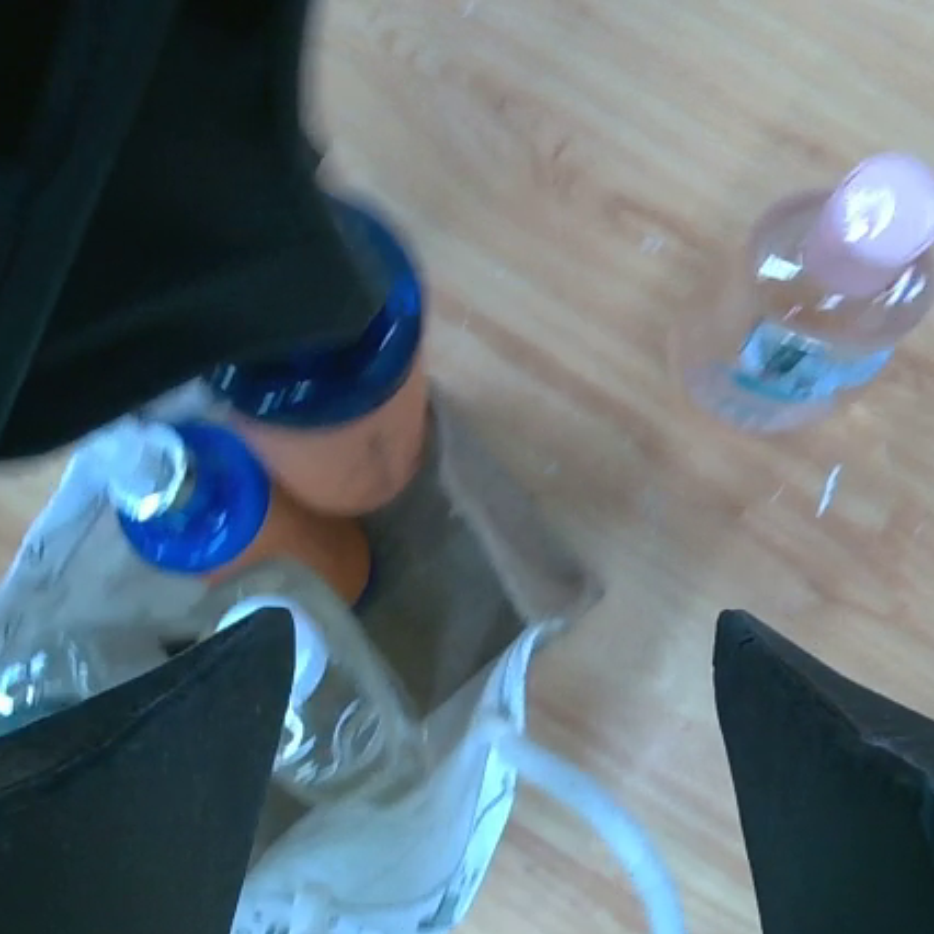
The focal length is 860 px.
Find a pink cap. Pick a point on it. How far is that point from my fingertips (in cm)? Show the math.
Where the fingertips would meet: pixel (500, 633), depth ≈ 14.9 cm
Pink cap: pixel (882, 218), depth ≈ 23.5 cm
Forward = object depth - fingertip depth = 23.5 - 14.9 = 8.6 cm
Right of the fingertips ≈ 10.2 cm
Down from the fingertips ≈ -10.4 cm
Distance = √(forward² + right² + down²) = √(8.6² + 10.2² + (-10.4)²) = 16.9 cm
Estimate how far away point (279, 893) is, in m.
0.305
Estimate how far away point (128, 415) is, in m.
0.122
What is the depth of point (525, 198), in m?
0.449
